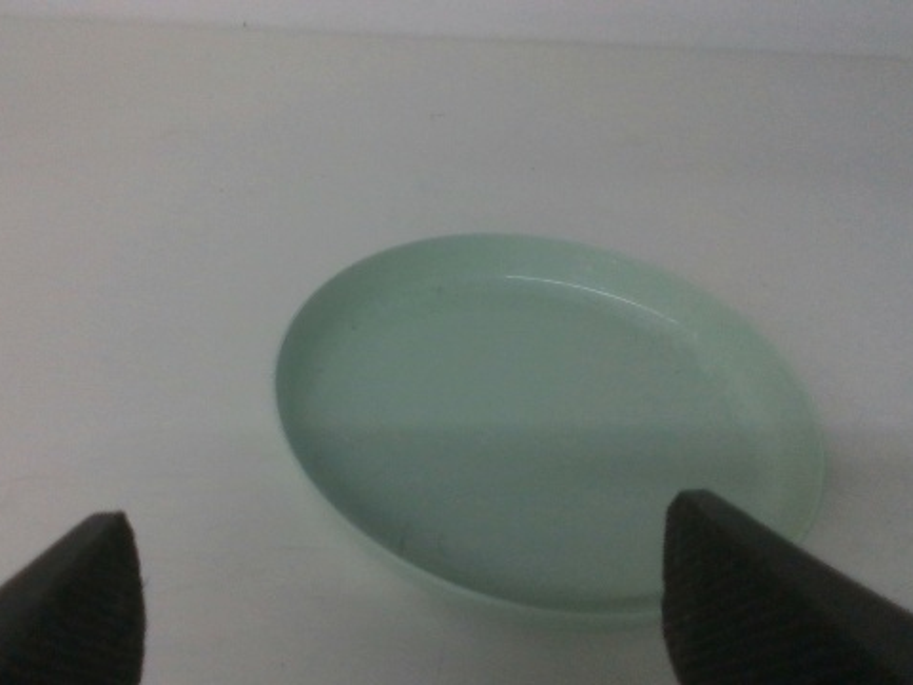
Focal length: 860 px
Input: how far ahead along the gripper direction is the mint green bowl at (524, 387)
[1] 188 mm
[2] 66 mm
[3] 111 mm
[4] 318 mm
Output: 1
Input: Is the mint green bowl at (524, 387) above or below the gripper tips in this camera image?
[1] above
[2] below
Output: 1
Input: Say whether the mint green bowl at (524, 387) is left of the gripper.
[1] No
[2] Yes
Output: 1
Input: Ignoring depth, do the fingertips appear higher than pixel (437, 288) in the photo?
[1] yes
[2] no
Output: 2
